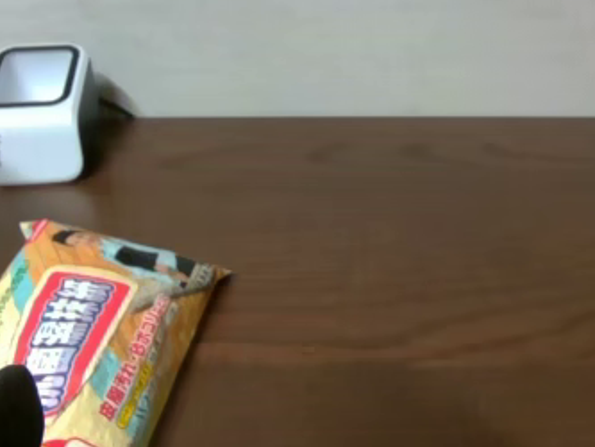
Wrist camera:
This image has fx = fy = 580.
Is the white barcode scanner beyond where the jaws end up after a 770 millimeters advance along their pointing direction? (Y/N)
N
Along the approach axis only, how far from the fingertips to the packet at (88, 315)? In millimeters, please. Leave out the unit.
153
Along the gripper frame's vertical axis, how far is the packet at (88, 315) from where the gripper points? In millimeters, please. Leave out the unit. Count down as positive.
89
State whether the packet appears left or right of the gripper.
left
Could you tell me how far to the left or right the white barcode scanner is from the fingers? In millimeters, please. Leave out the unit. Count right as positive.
-237
